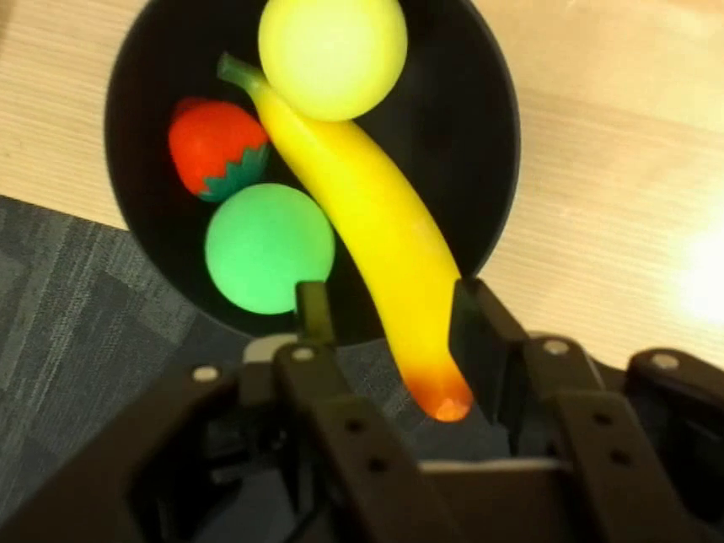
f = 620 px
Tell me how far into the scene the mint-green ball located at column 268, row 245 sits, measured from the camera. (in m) 0.273 meters
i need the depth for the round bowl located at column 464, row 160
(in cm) 27.8 centimeters
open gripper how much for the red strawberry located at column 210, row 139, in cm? 4.8 centimeters
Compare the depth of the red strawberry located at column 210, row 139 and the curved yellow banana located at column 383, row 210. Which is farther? the red strawberry
